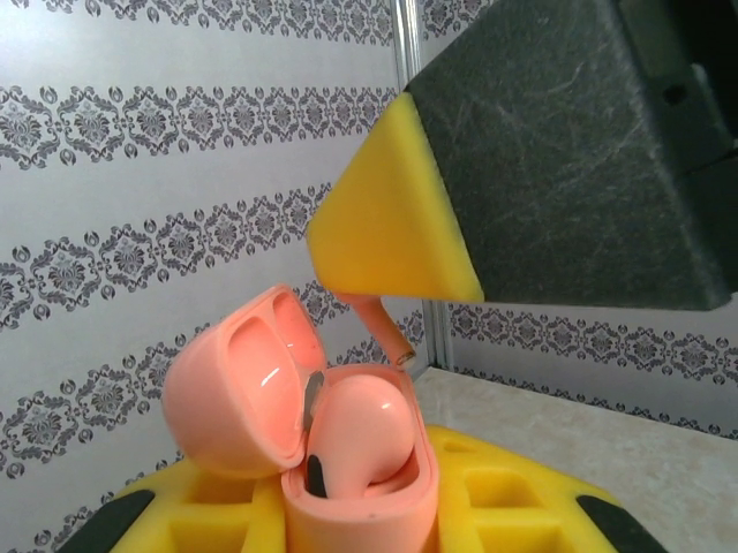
At what distance from the camera does the salmon-pink charging case at pixel (371, 521) appear? Answer: 52 mm.
Estimate depth: the spot at pixel (442, 69). Answer: 68 mm.
Quick check: how far is the spot at pixel (705, 125) from the salmon-pink charging case at pixel (371, 521)? Answer: 70 mm.
is the spot at pixel (546, 485) closer than 50 mm to the camera
Reply YES or NO. Answer: NO.
Camera-to-spot at pixel (403, 182) range? Answer: 72 mm.
the depth at the spot at pixel (705, 125)? Answer: 64 mm.
Quick one: depth of the spot at pixel (258, 269)? Answer: 596 mm.
What distance separates the spot at pixel (77, 265) from the camera? Answer: 439 mm.
